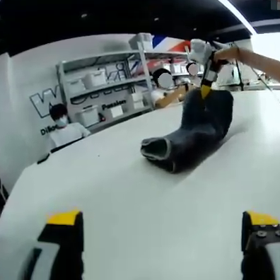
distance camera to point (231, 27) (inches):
127.3
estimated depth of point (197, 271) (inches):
4.0
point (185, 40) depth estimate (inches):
153.2
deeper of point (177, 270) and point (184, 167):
point (184, 167)
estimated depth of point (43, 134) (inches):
88.2
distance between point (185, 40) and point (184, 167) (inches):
198.6
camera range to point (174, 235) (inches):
6.4
